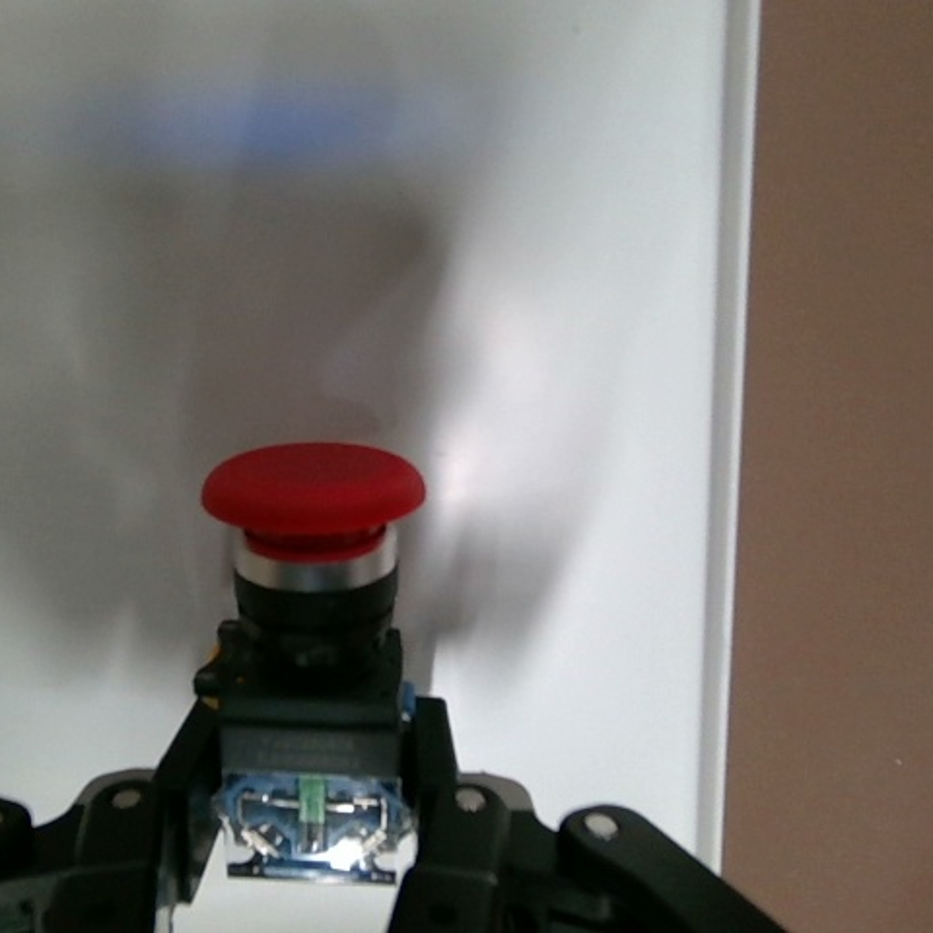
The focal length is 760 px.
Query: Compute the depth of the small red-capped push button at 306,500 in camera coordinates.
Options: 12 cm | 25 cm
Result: 12 cm
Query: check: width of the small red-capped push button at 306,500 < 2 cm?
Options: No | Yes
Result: No
